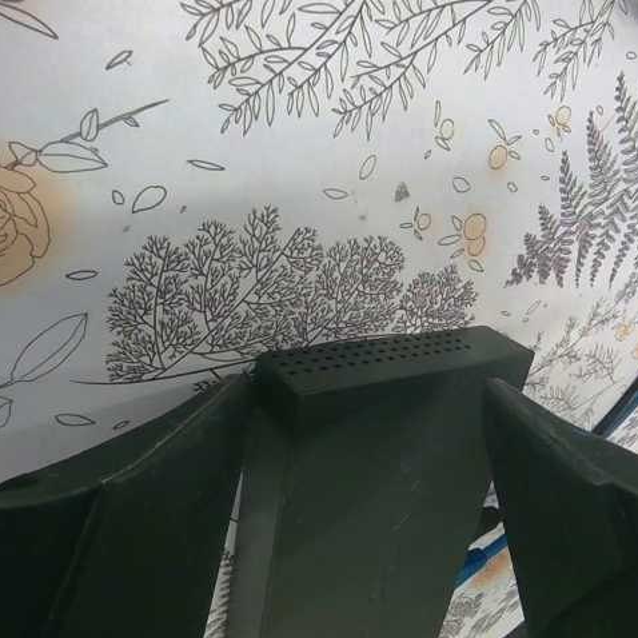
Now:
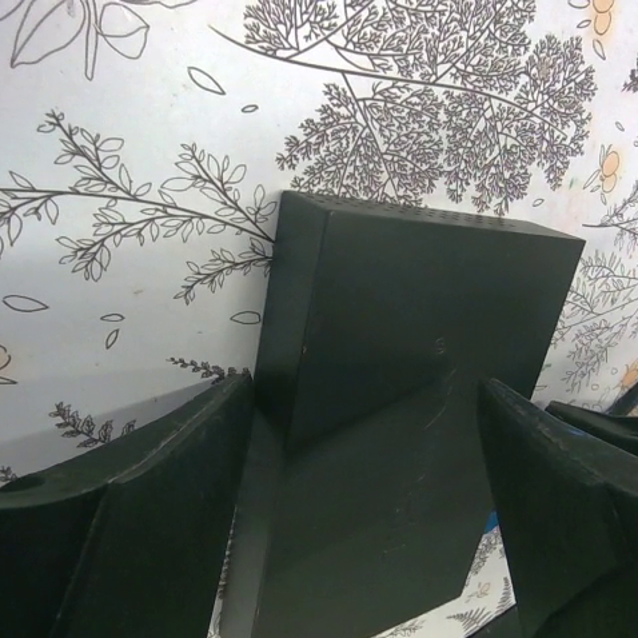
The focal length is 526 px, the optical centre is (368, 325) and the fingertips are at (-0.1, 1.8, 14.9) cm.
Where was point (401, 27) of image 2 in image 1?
[266, 318]
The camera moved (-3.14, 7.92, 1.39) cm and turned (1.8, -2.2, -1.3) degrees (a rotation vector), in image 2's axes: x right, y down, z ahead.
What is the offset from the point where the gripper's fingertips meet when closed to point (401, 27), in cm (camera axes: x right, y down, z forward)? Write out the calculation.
In image 1: (266, 318)
Lens distortion: small
Corrected for the turn = (266, 318) rotated by (-1.8, 2.2, 1.3) degrees = (287, 332)
Shift in y = 332 - 27 = 305 px
Pixels from centre = 332 - 325 = 7 px
Depth = (focal length × move down - pixels from centre × move ahead) / shift = (526 × 7.92 - 7 × 1.39) / 305 = (4165.92 - 9.73) / 305 = 4156.19 / 305 = 13.6 cm
Right of the camera = (x - centre x) × depth / focal length = (401 - 368) × 13.6 / 526 = 0.9 cm
Down from the camera = (y - centre y) × depth / focal length = (27 - 325) × 13.6 / 526 = -7.7 cm
From the fingertips = (right, down, depth) - fingertips = (0.9, -7.7, 13.6) - (-0.1, 1.8, 14.9) = (1.0, -9.5, -1.3) cm
Between the fingers? no
